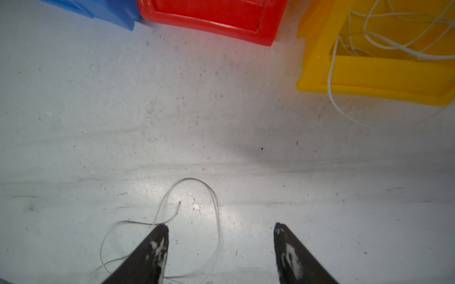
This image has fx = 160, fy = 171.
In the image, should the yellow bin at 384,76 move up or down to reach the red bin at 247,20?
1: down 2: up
2
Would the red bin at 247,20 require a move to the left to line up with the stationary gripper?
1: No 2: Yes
2
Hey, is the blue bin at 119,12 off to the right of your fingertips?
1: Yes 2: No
2
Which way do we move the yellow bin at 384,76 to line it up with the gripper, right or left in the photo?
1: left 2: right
1
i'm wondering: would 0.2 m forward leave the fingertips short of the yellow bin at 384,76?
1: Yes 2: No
2
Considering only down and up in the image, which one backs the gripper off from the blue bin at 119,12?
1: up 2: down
2
